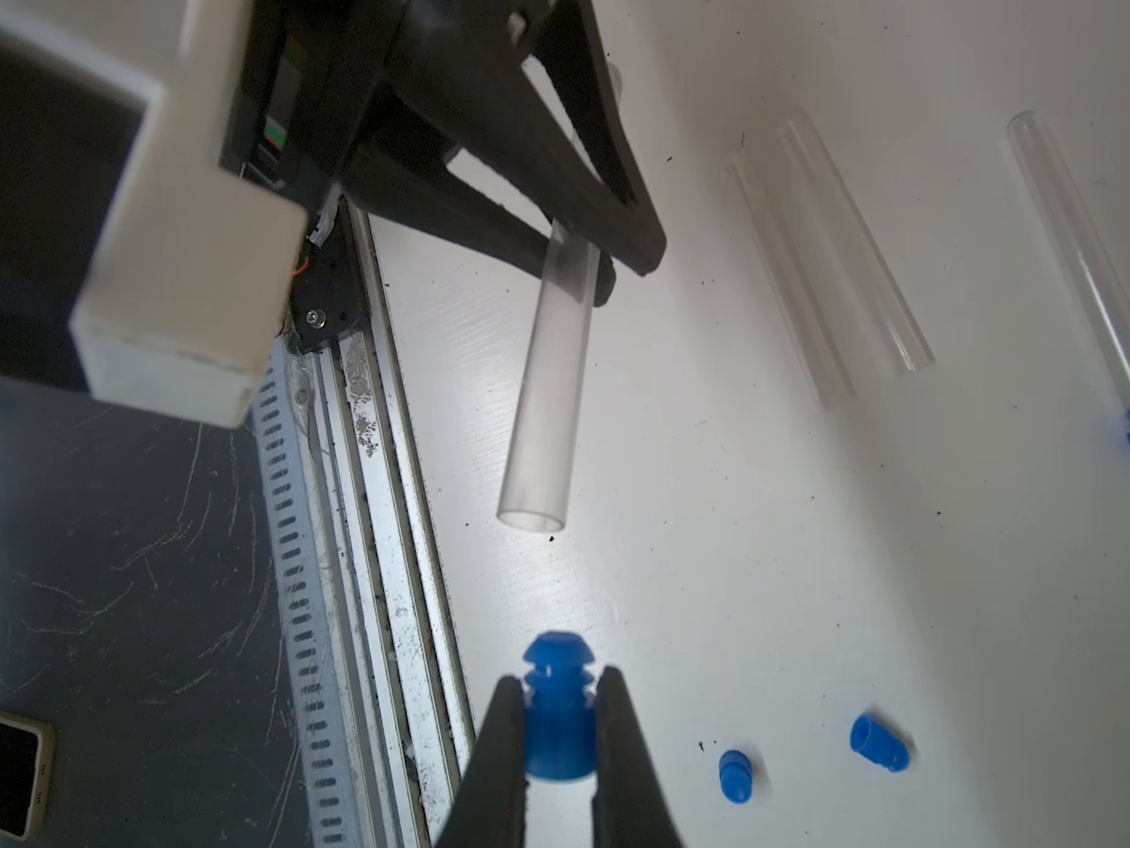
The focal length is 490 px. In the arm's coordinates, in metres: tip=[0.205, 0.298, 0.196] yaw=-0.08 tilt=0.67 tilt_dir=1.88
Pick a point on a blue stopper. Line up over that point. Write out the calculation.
Blue stopper: at (557, 724)
Going straight down, the gripper lands at: (548, 705)
Error right in the picture ≈ 0.004 m
Error up in the picture ≈ 0.000 m
Picture right, in the arm's axes = (cos(yaw), sin(yaw)) = (cos(-0.08), sin(-0.08)) = (0.997, -0.080)
Picture up, in the arm's axes = (-sin(yaw), cos(yaw)) = (0.080, 0.997)
Move = error right × picture right + error up × picture up = 0.004 × (0.997, -0.080) + 0.000 × (0.080, 0.997) = (0.004, 0.000) m
Target = tip + move = (0.205, 0.298) + (0.004, 0.000) = (0.209, 0.298) m
Distance to move = √(0.004² + 0.000²) = 0.004 m
Lined up before the move (within 0.02 m)? 0.004 < 0.02, so yes
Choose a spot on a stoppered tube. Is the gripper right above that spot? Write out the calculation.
Stoppered tube: at (1091, 277)
Going straight down, the gripper lands at: (548, 705)
Error right in the picture ≈ 0.208 m
Error up in the picture ≈ 0.134 m
Picture right, in the arm's axes = (cos(yaw), sin(yaw)) = (cos(-0.08), sin(-0.08)) = (0.997, -0.080)
Picture up, in the arm's axes = (-sin(yaw), cos(yaw)) = (0.080, 0.997)
Move = error right × picture right + error up × picture up = 0.208 × (0.997, -0.080) + 0.134 × (0.080, 0.997) = (0.218, 0.117) m
Target = tip + move = (0.205, 0.298) + (0.218, 0.117) = (0.423, 0.415) m
Distance to move = √(0.218² + 0.117²) = 0.247 m
Lined up (within 0.02 m)? 0.247 ≥ 0.02, so no
